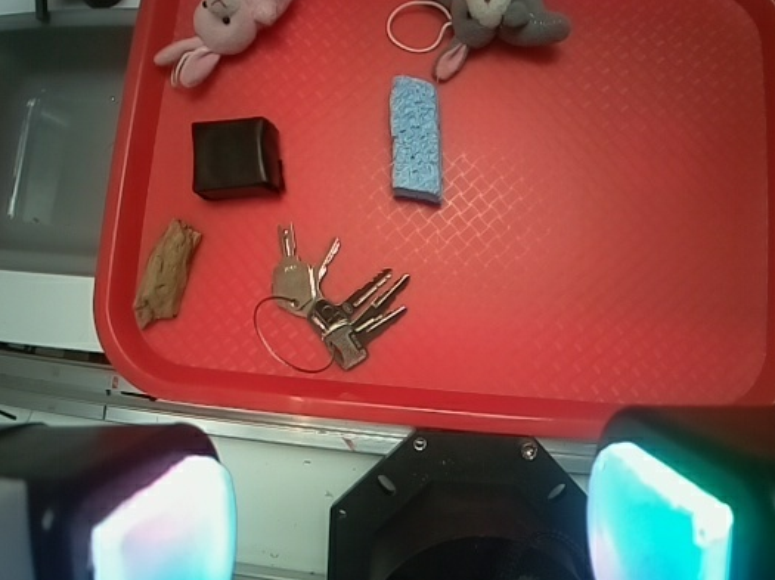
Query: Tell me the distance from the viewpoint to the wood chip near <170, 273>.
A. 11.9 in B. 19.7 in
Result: A. 11.9 in
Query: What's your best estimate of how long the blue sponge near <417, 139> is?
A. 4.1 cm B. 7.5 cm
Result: B. 7.5 cm
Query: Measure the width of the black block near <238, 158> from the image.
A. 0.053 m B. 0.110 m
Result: A. 0.053 m
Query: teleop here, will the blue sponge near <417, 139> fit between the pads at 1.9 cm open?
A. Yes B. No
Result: B. No
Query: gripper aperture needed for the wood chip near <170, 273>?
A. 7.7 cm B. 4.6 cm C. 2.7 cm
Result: C. 2.7 cm
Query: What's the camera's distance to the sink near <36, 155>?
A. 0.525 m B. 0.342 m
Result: B. 0.342 m
